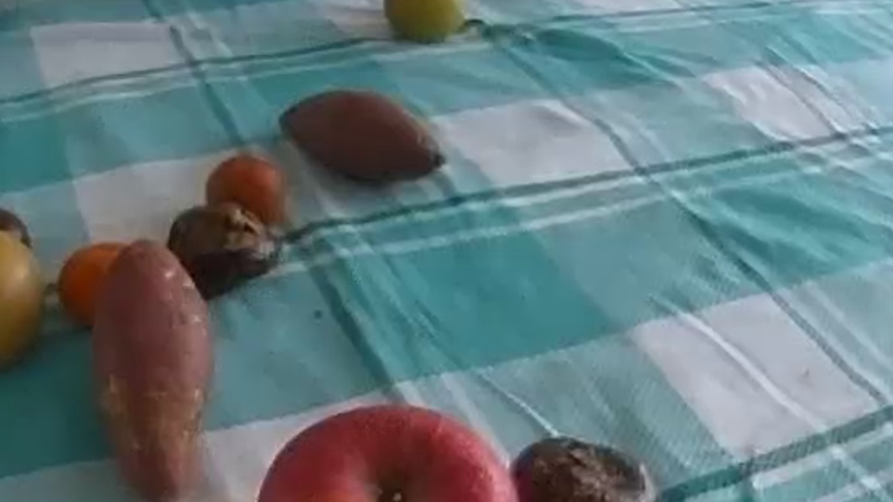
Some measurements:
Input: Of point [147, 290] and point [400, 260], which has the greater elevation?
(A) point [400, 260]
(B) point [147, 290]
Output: B
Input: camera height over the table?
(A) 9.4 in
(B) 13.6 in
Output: A
